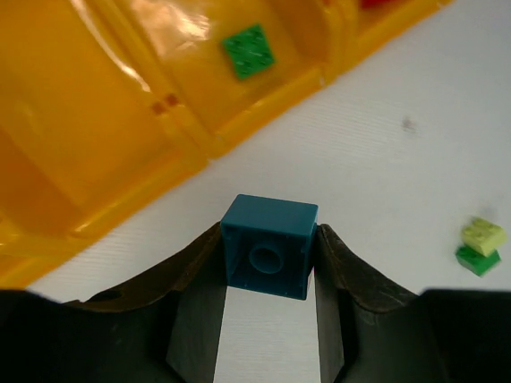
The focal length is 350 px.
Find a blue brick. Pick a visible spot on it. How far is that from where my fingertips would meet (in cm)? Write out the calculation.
Where the fingertips would meet: at (270, 230), depth: about 14.9 cm
Blue brick: at (267, 232), depth: about 12.3 cm
Ahead = object depth - fingertip depth = 12.3 - 14.9 = -2.6 cm
Right of the fingertips: about 0.0 cm
Down from the fingertips: about -0.2 cm
Straight-line distance = sqrt(ahead^2 + right^2 + down^2) = sqrt((-2.6)^2 + 0.0^2 + (-0.2)^2) = 2.6 cm
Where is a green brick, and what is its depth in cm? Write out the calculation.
Position in the image: (247, 48)
Edge pixels: (240, 32), (258, 70)
Span in the image = sqrt((258 - 240)^2 + (70 - 32)^2) = 42 px
Physical span: about 2.9 cm
Distance = focal length * physical span / span in the image = 350 * 2.9 / 42 = 24.2 cm
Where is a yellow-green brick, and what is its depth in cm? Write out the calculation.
Position in the image: (484, 236)
Edge pixels: (471, 224), (495, 248)
Span in the image = sqrt((495 - 471)^2 + (248 - 224)^2) = 34 px
Physical span: about 3.6 cm
Distance = focal length * physical span / span in the image = 350 * 3.6 / 34 = 37.1 cm
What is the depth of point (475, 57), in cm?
34.0
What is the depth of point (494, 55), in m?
0.345
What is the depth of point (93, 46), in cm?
24.7
